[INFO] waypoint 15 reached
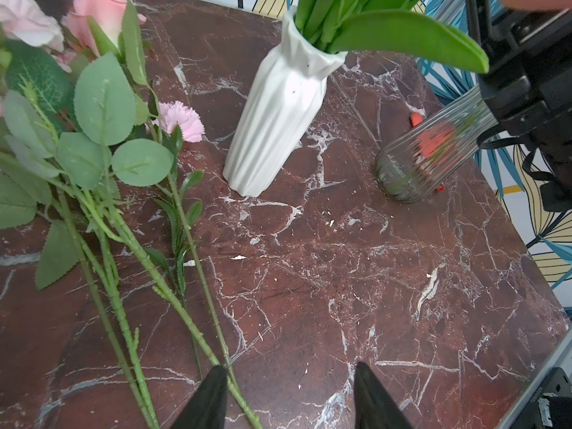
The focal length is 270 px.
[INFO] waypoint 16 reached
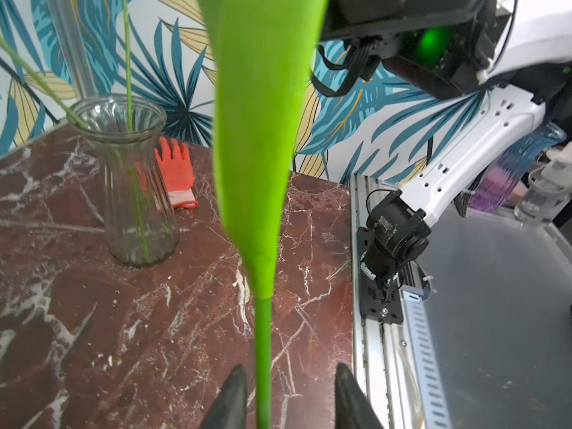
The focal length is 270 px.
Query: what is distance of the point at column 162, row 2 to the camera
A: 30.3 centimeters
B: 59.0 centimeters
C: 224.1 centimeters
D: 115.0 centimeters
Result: B
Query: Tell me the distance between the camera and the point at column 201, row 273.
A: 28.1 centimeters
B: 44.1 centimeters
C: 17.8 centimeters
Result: B
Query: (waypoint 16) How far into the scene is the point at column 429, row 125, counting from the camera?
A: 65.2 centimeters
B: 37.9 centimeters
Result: A
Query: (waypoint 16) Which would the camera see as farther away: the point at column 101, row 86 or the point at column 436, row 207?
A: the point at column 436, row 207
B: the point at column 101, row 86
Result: B
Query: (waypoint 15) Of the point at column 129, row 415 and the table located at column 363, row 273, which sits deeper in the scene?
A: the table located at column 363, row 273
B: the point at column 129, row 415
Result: A
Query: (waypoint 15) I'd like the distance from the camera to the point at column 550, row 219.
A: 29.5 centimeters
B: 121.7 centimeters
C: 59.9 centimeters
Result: C
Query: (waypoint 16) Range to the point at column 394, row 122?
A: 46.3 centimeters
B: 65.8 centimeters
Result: B
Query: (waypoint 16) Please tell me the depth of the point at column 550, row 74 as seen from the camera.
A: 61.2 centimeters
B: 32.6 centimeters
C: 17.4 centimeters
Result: B
